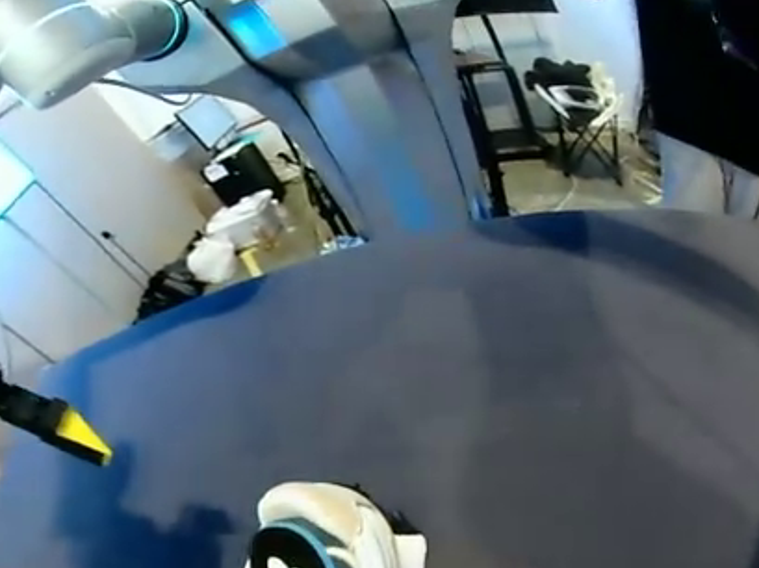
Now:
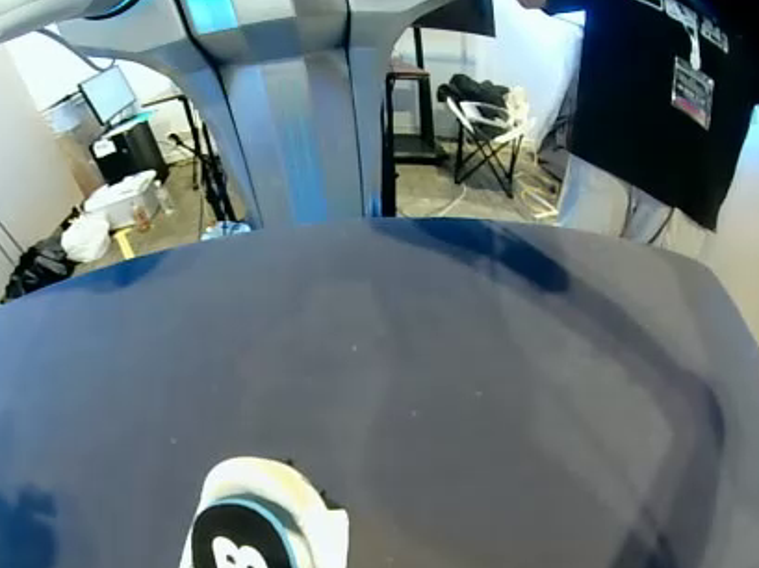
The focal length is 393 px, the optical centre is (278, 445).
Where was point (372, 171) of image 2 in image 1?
[470, 172]
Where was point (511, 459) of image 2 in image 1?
[607, 477]
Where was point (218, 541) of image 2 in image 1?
[272, 561]
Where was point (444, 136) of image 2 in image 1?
[544, 126]
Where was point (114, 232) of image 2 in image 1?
[239, 253]
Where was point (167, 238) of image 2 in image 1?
[292, 255]
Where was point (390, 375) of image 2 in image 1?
[483, 387]
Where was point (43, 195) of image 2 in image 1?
[164, 221]
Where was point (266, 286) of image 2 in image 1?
[363, 301]
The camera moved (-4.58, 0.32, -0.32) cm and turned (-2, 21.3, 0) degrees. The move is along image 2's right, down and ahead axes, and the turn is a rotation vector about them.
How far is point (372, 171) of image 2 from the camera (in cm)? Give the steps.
Same point in image 1: (470, 172)
Lens distortion: too large to triangulate
Estimated depth ≈ 67.9 cm
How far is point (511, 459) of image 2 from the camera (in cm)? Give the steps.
Same point in image 1: (607, 477)
Lens distortion: too large to triangulate
Estimated depth ≈ 27.7 cm
